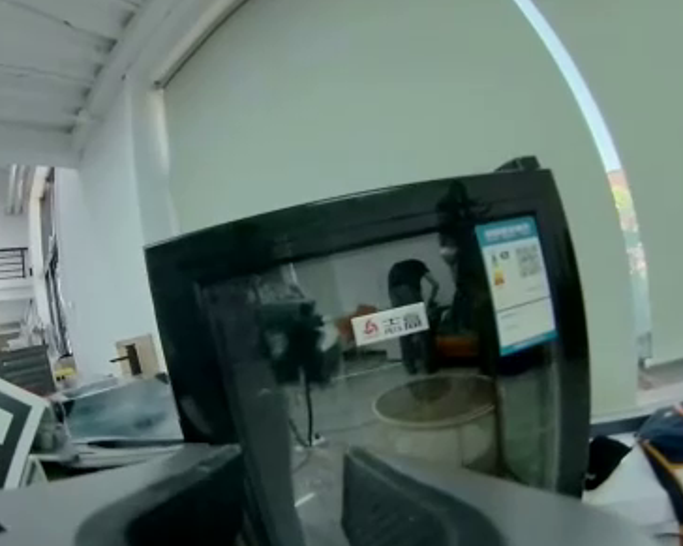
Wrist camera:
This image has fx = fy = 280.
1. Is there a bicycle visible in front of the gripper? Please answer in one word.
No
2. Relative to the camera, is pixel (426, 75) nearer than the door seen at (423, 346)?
nope
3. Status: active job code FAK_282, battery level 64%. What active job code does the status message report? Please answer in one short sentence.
The active job code is FAK_282.
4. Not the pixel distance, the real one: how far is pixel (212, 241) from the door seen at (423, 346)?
18.5 cm
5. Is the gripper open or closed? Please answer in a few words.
The gripper is open.
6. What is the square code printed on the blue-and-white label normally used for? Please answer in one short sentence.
It is normally scanned with a device to retrieve information.
